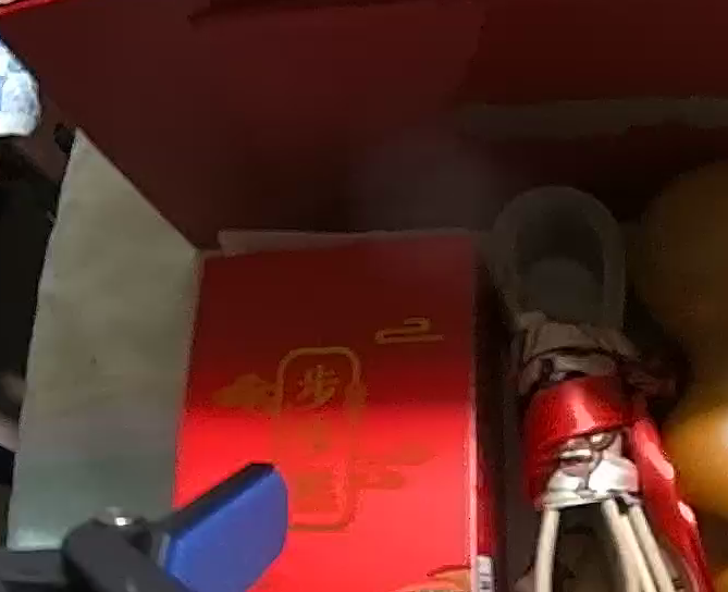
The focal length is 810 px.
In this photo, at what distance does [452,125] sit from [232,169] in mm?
68

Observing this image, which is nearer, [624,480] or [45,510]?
[624,480]

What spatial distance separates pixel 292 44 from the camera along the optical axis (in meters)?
0.18

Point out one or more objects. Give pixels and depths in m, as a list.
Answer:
- folded umbrella (612, 479): 0.174 m

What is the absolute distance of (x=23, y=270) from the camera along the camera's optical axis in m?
0.90

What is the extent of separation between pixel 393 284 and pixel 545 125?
57mm

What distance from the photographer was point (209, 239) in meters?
0.28

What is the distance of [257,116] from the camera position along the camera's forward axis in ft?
0.68

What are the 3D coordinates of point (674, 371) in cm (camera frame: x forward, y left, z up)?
(19.3, -7.8, -2.0)

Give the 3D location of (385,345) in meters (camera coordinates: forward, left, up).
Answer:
(0.206, -0.005, -0.012)

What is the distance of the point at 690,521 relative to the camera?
17.1 centimetres

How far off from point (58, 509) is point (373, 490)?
140 mm

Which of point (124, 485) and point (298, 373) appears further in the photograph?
point (124, 485)

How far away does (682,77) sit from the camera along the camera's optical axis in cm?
17.4

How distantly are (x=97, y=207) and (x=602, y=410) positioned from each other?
221 mm

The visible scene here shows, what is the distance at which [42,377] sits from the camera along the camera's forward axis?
295 mm

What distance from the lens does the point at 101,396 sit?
0.28 meters

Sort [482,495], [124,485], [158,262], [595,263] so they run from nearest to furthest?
1. [482,495]
2. [595,263]
3. [124,485]
4. [158,262]
